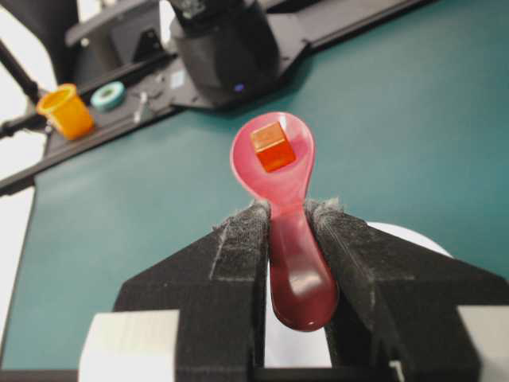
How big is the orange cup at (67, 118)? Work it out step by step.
True span ≈ 8.2 cm
Edge pixels: (52, 91), (78, 138)
Span in pixels = √((78 − 52)² + (138 − 91)²) = 54 px
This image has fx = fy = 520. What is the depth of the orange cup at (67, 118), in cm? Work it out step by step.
Distance from the camera = focal length × true span / span in pixels = 520 × 8.2 / 54 = 79.0 cm
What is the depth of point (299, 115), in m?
0.61
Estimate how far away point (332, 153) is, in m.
0.55
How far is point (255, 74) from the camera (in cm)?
66.6
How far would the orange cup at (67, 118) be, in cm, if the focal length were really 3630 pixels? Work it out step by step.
Distance from the camera = focal length × true span / span in pixels = 3630 × 8.2 / 54 = 551.2 cm
